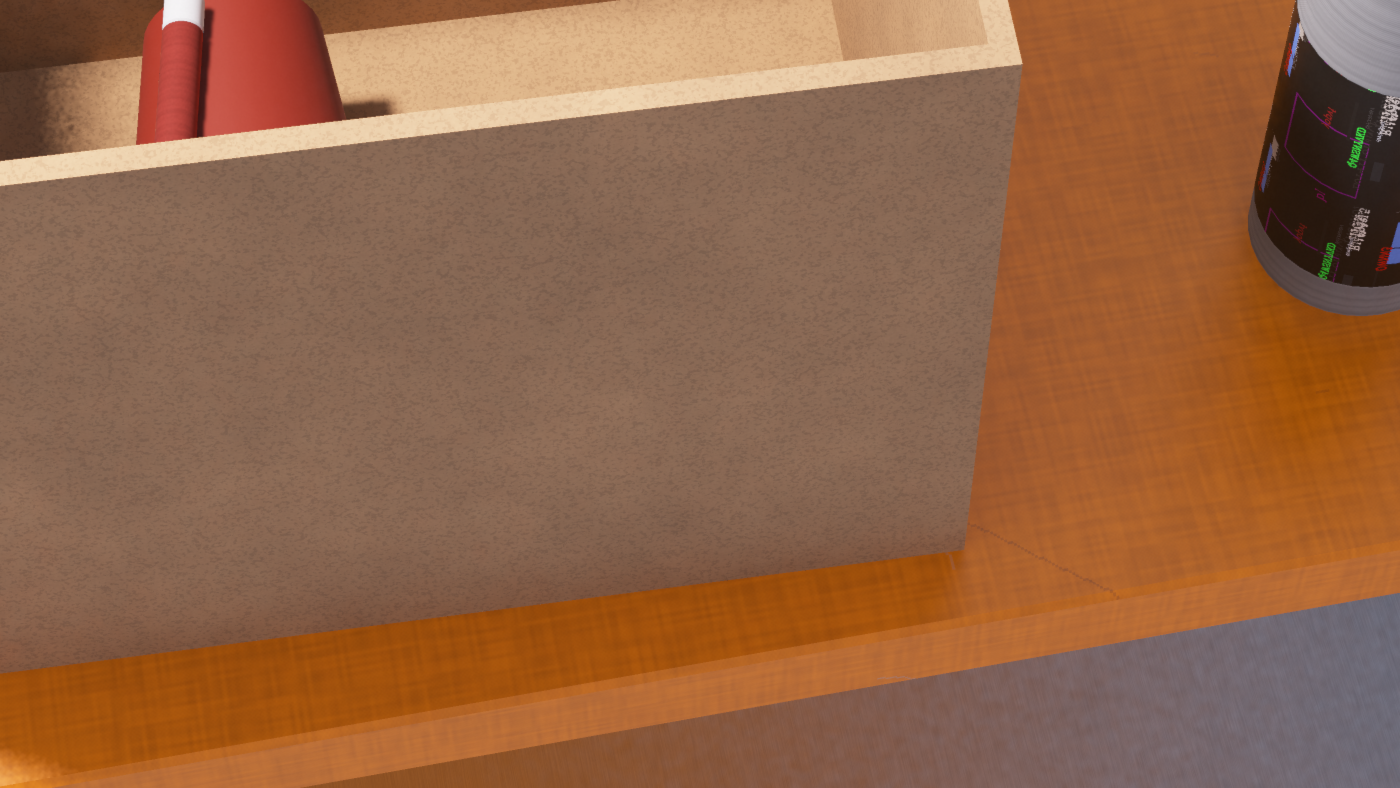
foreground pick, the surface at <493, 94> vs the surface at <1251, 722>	the surface at <493, 94>
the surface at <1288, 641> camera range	169.0 cm
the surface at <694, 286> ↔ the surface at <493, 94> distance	22.2 cm
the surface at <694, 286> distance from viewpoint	84.8 cm
